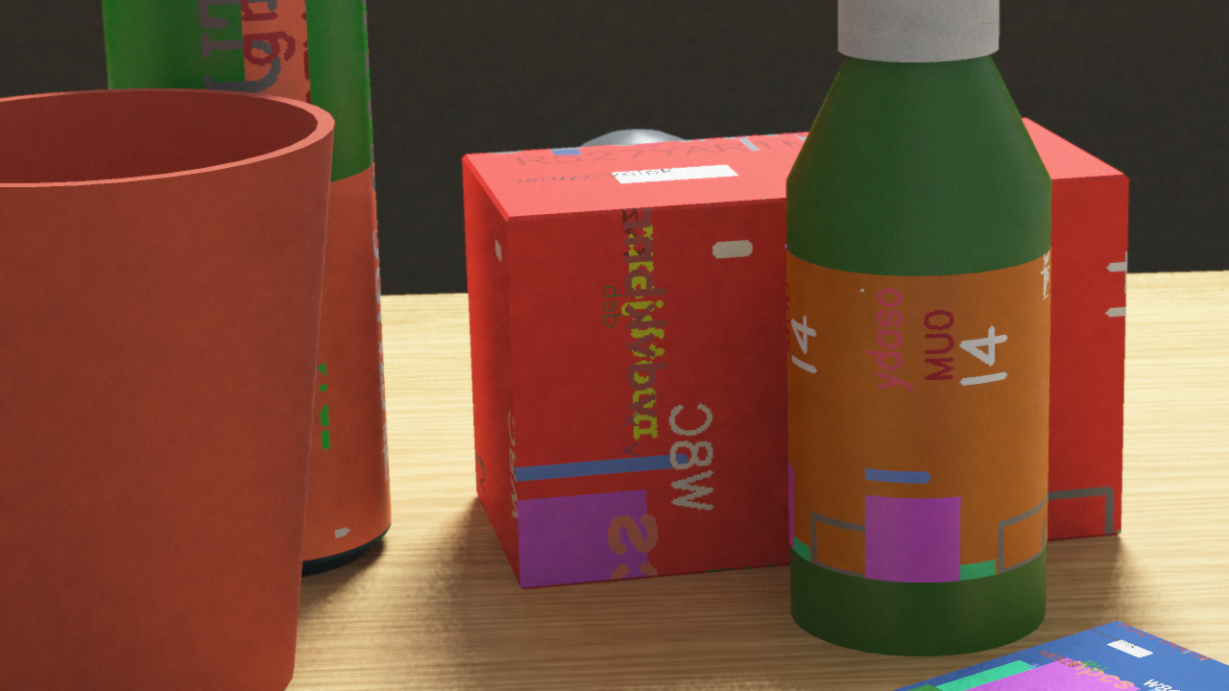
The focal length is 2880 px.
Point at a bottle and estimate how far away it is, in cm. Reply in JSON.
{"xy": [918, 343], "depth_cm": 53.0}
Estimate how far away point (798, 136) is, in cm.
63.5
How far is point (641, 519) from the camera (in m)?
0.59
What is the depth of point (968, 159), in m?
0.53
